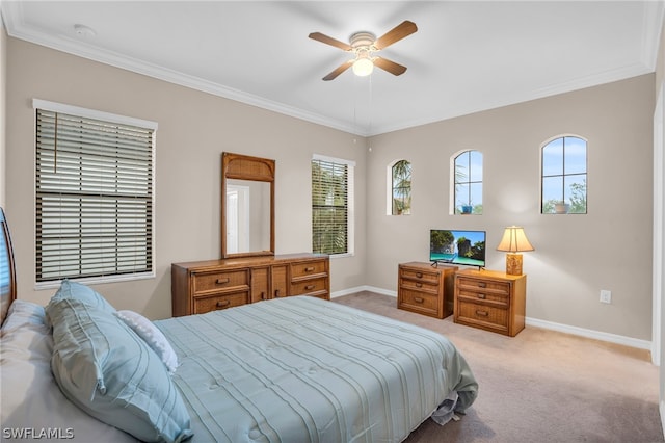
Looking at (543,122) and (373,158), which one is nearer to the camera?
(543,122)

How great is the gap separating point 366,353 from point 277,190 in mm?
3173

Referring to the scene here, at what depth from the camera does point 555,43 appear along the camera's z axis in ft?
9.35

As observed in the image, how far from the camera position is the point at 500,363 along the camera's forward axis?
290 cm

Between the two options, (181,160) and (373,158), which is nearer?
(181,160)

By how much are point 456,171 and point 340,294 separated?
263 cm

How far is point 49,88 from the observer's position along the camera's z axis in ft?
9.27

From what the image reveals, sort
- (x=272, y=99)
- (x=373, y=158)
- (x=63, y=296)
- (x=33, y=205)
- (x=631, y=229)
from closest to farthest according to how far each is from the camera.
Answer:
(x=63, y=296)
(x=33, y=205)
(x=631, y=229)
(x=272, y=99)
(x=373, y=158)

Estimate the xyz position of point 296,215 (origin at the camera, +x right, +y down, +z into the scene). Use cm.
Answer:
(-52, -8, 474)

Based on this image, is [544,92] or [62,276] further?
[544,92]

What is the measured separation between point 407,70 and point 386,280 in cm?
332

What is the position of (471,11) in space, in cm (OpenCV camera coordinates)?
(103, -156, 243)

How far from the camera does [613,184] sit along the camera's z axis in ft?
11.2

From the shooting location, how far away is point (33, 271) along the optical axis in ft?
9.06

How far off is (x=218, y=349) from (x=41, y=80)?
287cm

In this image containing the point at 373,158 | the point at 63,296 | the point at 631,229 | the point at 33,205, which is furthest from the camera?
the point at 373,158

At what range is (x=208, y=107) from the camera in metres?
3.81

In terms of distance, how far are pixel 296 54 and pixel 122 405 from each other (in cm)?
302

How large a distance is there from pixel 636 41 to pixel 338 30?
257 centimetres

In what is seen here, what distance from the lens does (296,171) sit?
4.73 m

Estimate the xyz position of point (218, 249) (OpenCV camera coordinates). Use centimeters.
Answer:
(-137, 33, 392)

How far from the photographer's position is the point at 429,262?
4930 mm

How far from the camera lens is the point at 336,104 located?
14.7 ft
